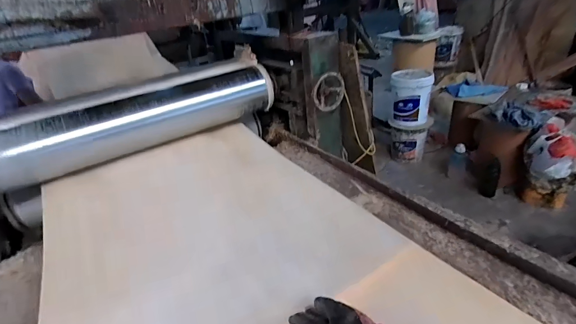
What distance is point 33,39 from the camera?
35.60 inches

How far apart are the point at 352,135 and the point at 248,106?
0.511 meters

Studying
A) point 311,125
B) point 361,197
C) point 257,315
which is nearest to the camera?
point 257,315

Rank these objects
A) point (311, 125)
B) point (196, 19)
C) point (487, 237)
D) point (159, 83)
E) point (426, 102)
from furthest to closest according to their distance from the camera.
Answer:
1. point (426, 102)
2. point (311, 125)
3. point (159, 83)
4. point (196, 19)
5. point (487, 237)

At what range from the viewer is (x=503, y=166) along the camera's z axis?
6.779 ft

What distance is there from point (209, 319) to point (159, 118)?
88.9cm

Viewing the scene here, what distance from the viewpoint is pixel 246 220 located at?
2.831ft

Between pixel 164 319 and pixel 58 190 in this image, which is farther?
pixel 58 190

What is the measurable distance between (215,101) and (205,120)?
13.0 cm

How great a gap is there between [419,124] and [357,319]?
6.985ft

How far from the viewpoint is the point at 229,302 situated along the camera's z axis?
705 mm

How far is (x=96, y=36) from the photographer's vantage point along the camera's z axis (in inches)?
39.02

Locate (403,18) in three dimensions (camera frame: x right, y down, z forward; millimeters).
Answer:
(924, -1154, 2500)

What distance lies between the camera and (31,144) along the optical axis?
1.052 meters

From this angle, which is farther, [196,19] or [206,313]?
[196,19]

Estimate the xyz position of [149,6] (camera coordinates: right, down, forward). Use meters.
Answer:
(-0.453, -0.510, 1.022)

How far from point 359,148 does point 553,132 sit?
48.87 inches

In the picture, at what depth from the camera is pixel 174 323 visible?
68.4cm

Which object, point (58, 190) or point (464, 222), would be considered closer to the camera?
point (464, 222)

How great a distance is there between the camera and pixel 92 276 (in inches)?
33.58

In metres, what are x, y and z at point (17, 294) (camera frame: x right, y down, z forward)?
(-0.715, 0.349, 0.824)

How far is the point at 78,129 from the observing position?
1131mm

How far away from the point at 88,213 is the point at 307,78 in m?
0.973
